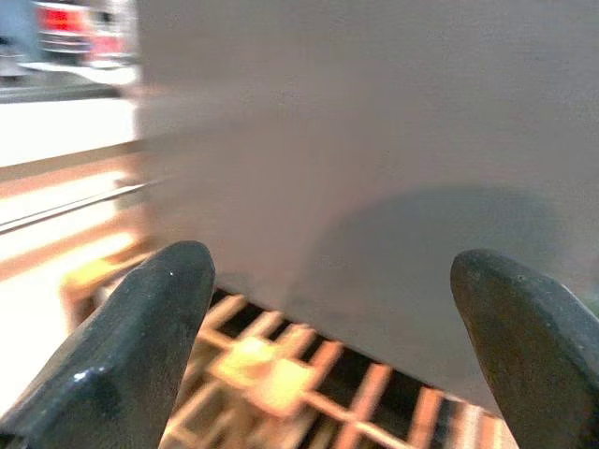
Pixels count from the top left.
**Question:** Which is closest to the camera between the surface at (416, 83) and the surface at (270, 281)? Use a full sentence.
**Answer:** Of the surface at (416, 83) and the surface at (270, 281), the shallower in depth is the surface at (416, 83).

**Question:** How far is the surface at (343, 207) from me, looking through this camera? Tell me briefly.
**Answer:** The depth of the surface at (343, 207) is 29.0cm.

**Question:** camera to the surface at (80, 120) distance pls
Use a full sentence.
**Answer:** The camera sees the surface at (80, 120) at a depth of 32.9cm.

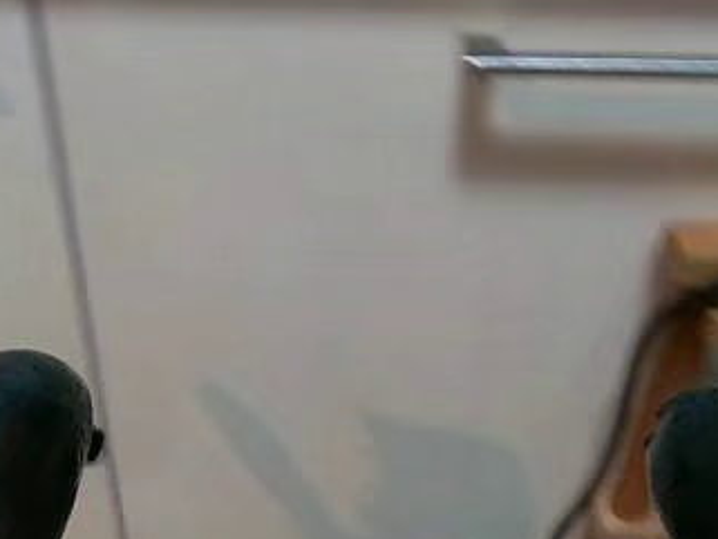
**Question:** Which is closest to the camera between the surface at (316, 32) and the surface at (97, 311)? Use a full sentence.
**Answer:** Of the surface at (316, 32) and the surface at (97, 311), the shallower in depth is the surface at (316, 32).

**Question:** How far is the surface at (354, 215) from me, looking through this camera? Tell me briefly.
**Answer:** The depth of the surface at (354, 215) is 43.6cm.

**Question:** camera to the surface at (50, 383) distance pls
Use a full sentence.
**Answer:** The camera sees the surface at (50, 383) at a depth of 9.4cm.

